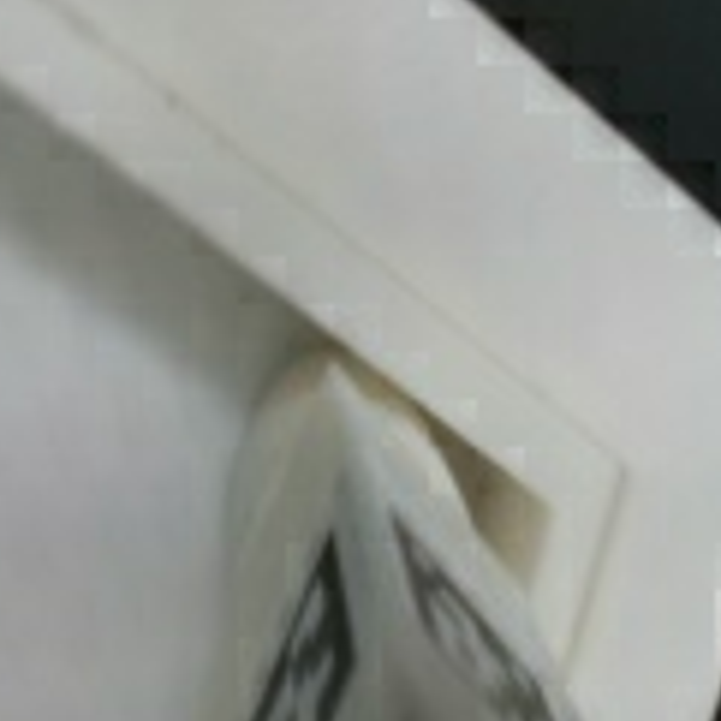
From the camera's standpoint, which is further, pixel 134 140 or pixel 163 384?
pixel 163 384

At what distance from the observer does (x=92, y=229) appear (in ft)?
0.439

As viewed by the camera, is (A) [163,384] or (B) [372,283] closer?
(B) [372,283]

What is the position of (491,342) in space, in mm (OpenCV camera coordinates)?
(16, -1, 117)

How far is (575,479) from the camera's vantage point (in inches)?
4.74

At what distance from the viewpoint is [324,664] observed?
7.9 cm

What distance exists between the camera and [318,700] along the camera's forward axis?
0.253 ft

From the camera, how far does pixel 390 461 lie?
102 mm

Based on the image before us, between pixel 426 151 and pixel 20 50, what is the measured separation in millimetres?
46

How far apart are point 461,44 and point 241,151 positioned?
27 millimetres

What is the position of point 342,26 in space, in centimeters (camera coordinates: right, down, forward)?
(-0.2, -2.2, 11.0)

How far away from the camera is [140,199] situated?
0.441 ft

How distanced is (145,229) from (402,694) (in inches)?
3.22

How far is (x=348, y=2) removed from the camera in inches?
4.34

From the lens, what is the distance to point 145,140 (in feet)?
0.356

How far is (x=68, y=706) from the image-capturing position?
141 millimetres

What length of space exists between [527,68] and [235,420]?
5.2 centimetres

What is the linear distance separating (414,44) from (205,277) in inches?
1.59

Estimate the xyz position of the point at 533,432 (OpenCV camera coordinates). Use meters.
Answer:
(0.022, 0.005, 0.119)

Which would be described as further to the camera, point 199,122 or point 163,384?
point 163,384
